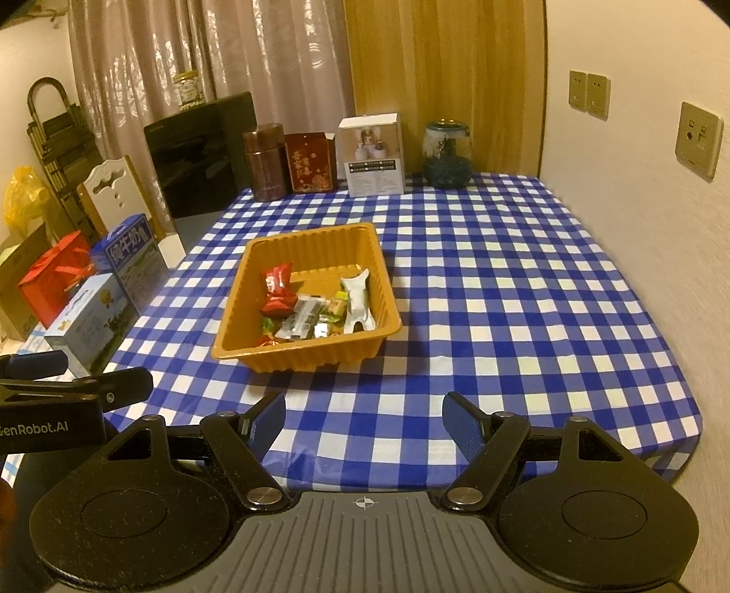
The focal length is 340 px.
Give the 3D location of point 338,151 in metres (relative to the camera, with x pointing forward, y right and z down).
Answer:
(0.812, -0.065, -0.426)

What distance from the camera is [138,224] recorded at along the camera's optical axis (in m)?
0.924

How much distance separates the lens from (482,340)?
0.417 meters

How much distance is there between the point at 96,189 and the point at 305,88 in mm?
1126

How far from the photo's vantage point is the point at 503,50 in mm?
611

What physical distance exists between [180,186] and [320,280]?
0.831 metres

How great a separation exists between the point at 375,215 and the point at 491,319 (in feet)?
1.240

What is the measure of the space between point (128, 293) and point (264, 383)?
0.820 metres

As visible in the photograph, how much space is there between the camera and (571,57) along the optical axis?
49.0cm

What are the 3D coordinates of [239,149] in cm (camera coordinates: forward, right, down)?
(98.5, -41.2, -55.1)

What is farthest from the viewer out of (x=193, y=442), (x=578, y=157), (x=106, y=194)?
(x=106, y=194)

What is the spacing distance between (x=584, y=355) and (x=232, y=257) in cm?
62.9

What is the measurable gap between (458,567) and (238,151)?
1.190 meters

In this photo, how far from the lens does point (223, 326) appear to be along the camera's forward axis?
1.279 ft

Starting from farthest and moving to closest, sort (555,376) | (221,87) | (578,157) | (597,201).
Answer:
(221,87) → (578,157) → (597,201) → (555,376)

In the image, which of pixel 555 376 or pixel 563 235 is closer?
pixel 555 376

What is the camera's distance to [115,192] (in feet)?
3.956

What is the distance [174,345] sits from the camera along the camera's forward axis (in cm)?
46.1

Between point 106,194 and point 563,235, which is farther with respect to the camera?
point 106,194

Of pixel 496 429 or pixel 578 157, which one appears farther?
pixel 578 157

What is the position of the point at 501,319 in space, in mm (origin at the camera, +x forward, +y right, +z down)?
(443, 189, 5)

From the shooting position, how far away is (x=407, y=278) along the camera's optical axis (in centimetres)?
53.6

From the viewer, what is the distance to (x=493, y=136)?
0.780m
